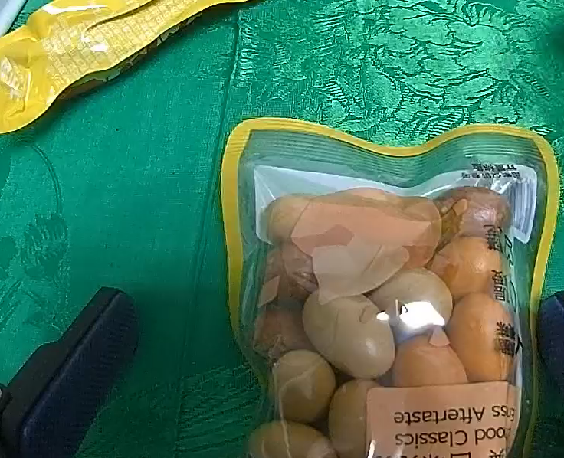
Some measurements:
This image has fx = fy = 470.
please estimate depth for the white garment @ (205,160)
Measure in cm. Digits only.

Can't see any white garment

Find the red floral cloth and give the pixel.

Not in the image

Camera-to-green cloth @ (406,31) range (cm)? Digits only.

16.2

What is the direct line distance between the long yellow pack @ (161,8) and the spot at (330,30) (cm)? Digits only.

6.4

